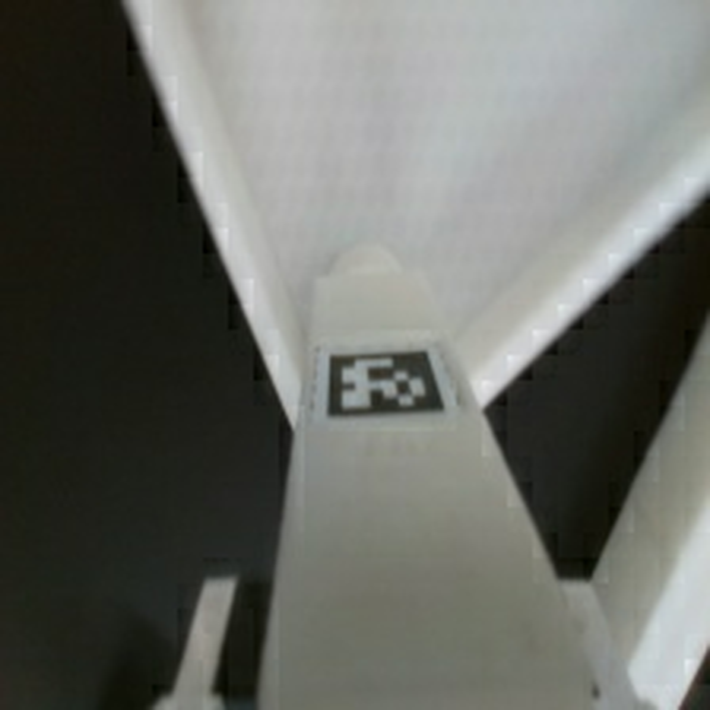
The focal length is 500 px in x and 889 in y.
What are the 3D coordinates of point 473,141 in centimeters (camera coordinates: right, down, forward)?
(3.8, -3.9, 16.6)

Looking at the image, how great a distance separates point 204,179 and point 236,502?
0.241 feet

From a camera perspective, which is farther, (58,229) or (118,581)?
(118,581)

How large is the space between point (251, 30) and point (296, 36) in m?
0.014

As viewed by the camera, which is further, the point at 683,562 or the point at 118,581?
the point at 118,581

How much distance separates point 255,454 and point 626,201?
13.6 cm

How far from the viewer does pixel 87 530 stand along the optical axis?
0.186m

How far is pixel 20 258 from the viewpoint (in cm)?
17.1

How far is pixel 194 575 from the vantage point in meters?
0.190

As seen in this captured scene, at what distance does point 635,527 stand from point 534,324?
0.213 feet

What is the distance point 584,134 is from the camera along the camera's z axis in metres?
0.166

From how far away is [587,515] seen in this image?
188 millimetres

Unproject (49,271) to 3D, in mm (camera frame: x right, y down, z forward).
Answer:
(-106, -15, 171)

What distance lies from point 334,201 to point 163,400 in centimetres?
7.3

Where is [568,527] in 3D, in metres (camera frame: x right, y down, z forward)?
(0.079, 0.038, 0.189)

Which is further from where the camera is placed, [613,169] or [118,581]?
[118,581]

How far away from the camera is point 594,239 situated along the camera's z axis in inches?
6.51

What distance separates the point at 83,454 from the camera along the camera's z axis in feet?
0.596

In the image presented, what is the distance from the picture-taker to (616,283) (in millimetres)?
174

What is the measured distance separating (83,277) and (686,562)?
0.209 metres

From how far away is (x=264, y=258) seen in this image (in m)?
0.162
